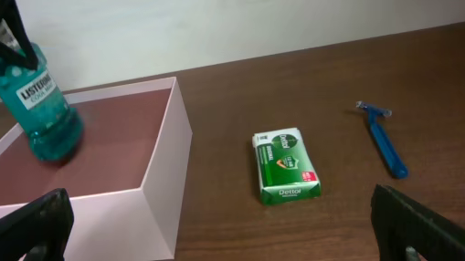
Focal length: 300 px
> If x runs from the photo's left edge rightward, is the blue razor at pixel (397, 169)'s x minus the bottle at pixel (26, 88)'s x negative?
No
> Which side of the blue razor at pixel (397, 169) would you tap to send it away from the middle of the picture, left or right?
Left
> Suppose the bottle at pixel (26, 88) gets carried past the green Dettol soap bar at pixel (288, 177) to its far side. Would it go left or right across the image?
Right
